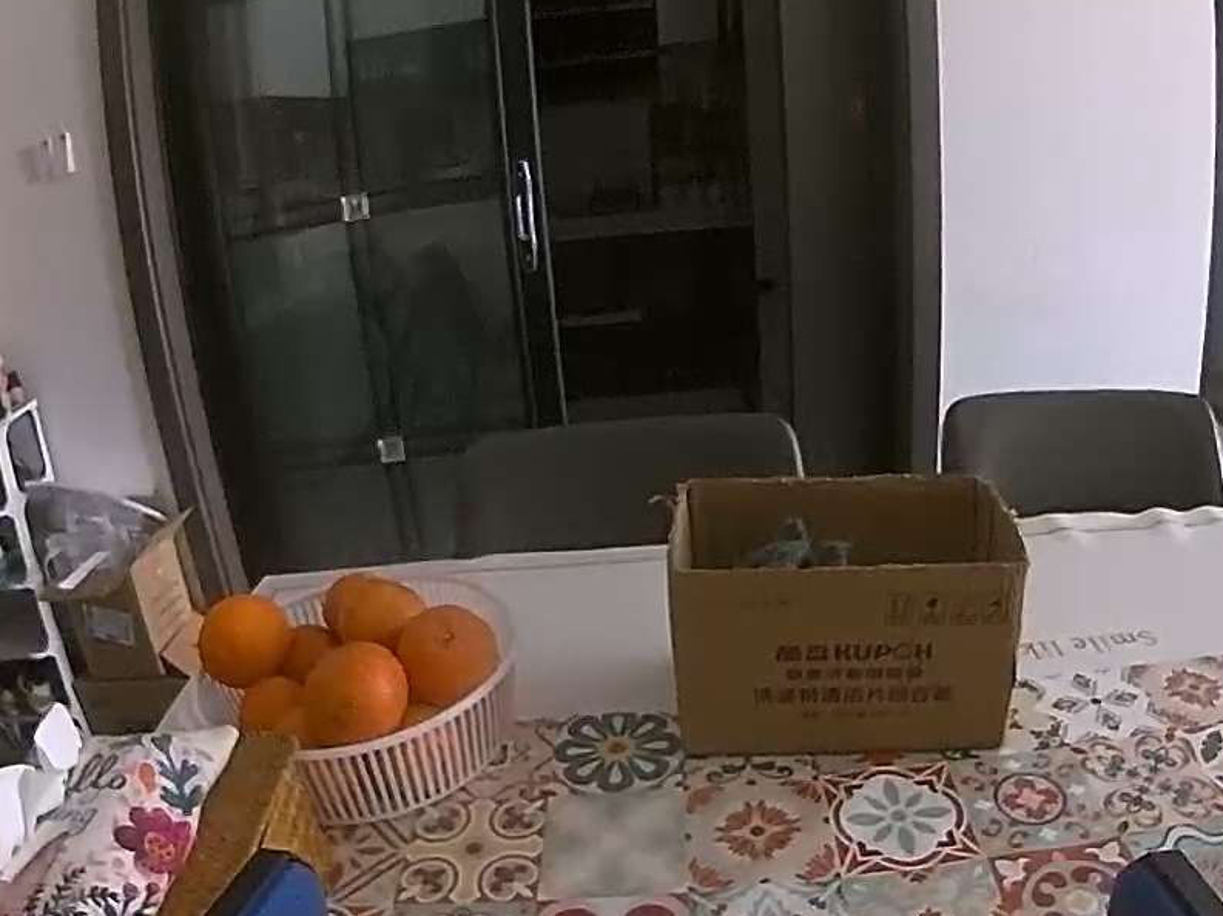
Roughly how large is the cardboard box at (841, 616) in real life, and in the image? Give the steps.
Physical span ≈ 23.2 cm
Edge pixels: (668, 616), (1023, 616)
Apparent span = 1023 - 668 = 355 px
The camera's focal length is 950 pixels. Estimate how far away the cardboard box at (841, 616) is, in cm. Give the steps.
Distance = focal length * physical span / apparent span = 950 * 23.2 / 355 = 62.1 cm
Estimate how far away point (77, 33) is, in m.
1.302
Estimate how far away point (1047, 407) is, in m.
1.047
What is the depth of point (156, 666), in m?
1.727
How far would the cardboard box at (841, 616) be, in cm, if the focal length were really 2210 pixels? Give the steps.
Distance = focal length * physical span / apparent span = 2210 * 23.2 / 355 = 144.4 cm
